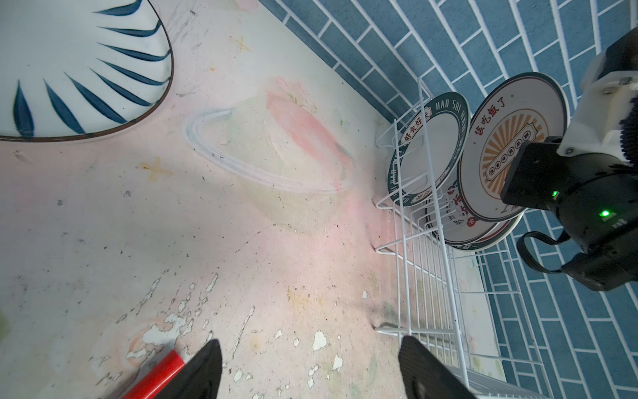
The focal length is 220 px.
<question>depth check: the point at (199, 380) vs the point at (403, 150), which is farther</question>
<answer>the point at (403, 150)</answer>
<question>What is the distance between the camera and the point at (72, 272)?</question>
<answer>151 mm</answer>
<question>Tell me if the point at (376, 349) is nearer to the camera than 390 mm. Reply YES or NO.</question>
<answer>YES</answer>
<question>Is it the point at (345, 75) or the point at (337, 351) that's closer to the camera?</question>
<answer>the point at (337, 351)</answer>
<question>Looking at this photo, what's the depth of the point at (223, 249)?</question>
<answer>218 mm</answer>
